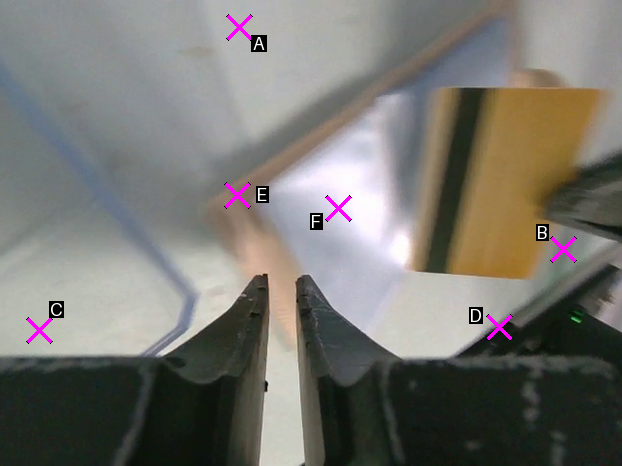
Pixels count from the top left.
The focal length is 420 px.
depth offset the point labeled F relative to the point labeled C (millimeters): 53
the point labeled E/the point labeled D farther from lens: point labeled D
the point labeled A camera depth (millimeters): 119
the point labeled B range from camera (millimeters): 354
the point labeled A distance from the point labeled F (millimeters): 81
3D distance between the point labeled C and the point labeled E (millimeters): 75
